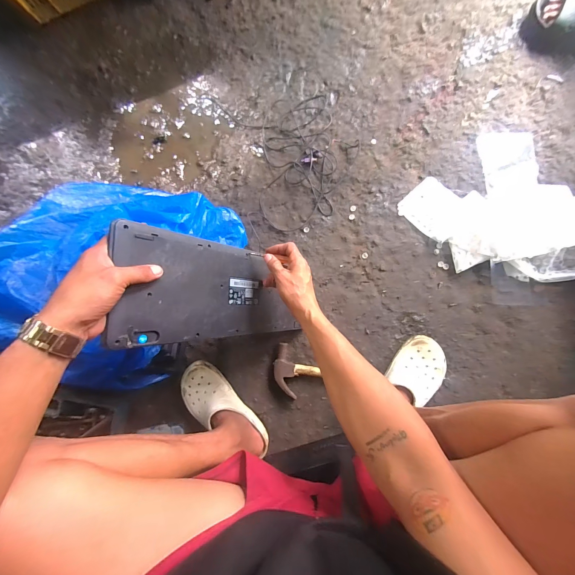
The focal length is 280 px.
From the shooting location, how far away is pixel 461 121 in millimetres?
727

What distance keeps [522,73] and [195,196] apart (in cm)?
90.0

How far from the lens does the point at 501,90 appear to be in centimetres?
72.2

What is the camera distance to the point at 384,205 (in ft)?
2.353

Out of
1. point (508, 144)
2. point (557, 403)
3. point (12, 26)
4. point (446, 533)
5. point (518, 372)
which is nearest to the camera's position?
point (446, 533)

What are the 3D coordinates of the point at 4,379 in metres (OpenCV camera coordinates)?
(-0.254, 0.083, 0.251)

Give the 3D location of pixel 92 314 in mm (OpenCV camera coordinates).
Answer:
(-205, 28, 292)

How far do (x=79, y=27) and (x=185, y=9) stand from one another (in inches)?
12.86

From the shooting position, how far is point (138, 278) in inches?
13.18

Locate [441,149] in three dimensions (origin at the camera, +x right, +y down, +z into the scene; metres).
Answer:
(0.399, -0.358, 0.725)

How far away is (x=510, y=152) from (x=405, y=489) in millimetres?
806

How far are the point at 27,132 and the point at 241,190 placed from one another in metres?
0.704

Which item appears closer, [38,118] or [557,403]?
[557,403]

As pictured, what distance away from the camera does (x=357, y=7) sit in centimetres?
77.5

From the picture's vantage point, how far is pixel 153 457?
0.421m

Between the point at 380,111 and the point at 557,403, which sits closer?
the point at 557,403

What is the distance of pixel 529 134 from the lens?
2.317 feet

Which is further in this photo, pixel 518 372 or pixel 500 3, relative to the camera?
pixel 500 3

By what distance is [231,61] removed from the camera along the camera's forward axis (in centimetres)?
80.1

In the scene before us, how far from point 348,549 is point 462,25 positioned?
3.808 feet

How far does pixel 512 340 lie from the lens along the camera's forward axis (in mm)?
648

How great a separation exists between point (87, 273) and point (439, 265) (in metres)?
0.708

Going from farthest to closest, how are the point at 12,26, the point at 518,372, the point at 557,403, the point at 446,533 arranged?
the point at 12,26 → the point at 518,372 → the point at 557,403 → the point at 446,533
